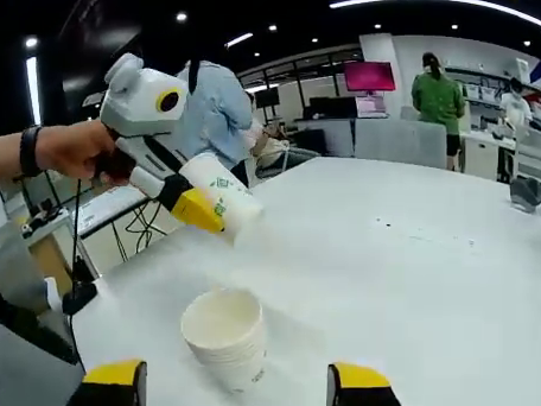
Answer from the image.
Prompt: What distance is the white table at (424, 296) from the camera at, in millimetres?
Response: That's 304 mm.

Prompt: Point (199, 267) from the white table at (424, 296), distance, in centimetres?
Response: 40.7 cm

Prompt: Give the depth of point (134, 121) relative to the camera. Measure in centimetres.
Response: Depth: 19.7 cm.

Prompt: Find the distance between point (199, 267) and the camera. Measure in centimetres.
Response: The depth is 46.6 cm.

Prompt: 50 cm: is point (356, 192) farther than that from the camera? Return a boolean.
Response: True

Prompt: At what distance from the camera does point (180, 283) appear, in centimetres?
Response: The depth is 42.5 cm.

